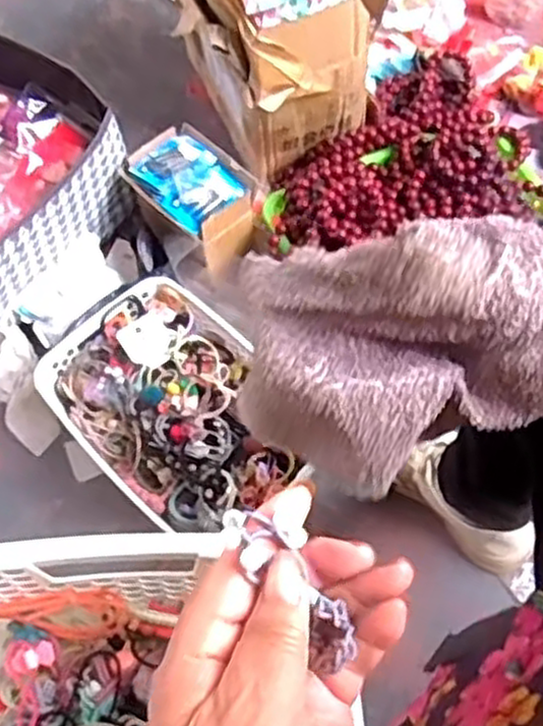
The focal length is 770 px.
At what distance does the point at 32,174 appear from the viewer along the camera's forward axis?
3.011ft

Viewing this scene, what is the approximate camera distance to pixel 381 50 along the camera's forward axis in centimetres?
116.2

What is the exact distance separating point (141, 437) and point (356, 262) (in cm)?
53.2

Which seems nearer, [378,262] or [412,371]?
[378,262]

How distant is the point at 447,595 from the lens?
79.4cm

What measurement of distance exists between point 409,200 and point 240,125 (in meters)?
0.27

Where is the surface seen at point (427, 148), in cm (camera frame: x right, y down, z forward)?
(19.8, -27.0, 97.5)

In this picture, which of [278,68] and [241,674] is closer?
[241,674]

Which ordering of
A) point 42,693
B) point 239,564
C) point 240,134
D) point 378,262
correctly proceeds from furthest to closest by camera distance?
1. point 240,134
2. point 42,693
3. point 378,262
4. point 239,564

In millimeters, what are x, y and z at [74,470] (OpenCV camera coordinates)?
(-220, 122, 869)

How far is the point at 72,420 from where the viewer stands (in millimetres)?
822

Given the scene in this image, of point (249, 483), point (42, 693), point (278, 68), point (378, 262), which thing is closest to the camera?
point (378, 262)

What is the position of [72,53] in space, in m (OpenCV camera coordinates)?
(-0.300, -0.468, 1.202)

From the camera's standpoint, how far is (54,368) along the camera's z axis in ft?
2.80

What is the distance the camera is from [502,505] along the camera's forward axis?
0.71 meters

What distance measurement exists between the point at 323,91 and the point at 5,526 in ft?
2.03

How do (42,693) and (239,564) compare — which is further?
(42,693)

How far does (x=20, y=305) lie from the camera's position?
0.90 m

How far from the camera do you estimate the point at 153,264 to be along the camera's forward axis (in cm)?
92.4

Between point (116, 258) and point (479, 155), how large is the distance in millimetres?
470

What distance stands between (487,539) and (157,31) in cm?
92.9

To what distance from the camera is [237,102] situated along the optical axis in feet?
3.28

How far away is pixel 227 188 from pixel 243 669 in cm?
75.0
